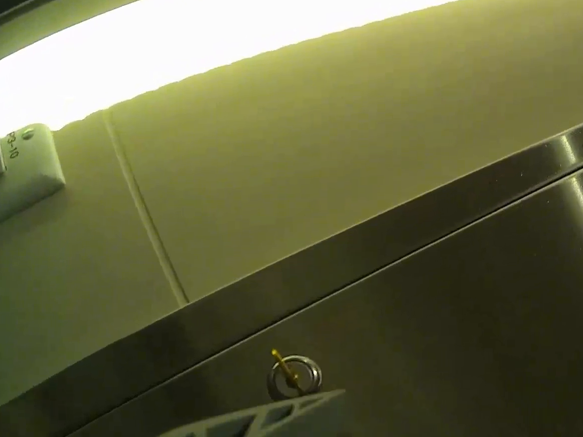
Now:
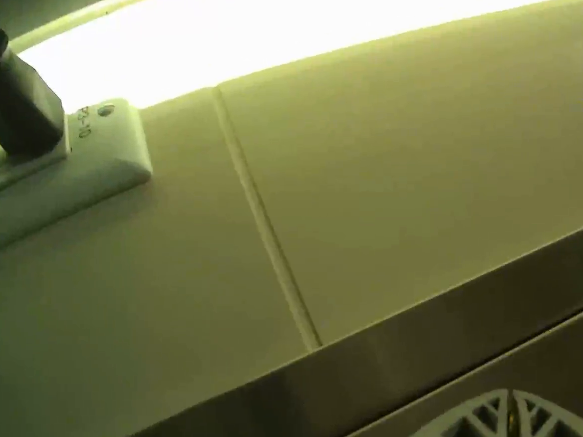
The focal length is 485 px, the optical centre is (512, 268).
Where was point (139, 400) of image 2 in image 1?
[68, 342]
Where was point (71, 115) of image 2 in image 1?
[2, 139]
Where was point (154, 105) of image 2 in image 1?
[64, 126]
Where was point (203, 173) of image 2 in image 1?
[100, 181]
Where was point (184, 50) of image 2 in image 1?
[81, 78]
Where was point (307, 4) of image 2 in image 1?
[175, 34]
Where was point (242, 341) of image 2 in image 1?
[133, 300]
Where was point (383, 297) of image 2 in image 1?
[228, 267]
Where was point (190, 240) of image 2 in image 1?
[94, 231]
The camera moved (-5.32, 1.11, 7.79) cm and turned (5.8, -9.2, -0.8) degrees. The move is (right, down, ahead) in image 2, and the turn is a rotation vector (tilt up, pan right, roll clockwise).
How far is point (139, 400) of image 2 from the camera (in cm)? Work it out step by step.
Same point in image 1: (68, 342)
Lens distortion: too large to triangulate
Depth by eye ≈ 12.4 cm
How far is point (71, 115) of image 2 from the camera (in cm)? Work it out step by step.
Same point in image 1: (2, 139)
Lens distortion: too large to triangulate
Depth by eye ≈ 15.6 cm
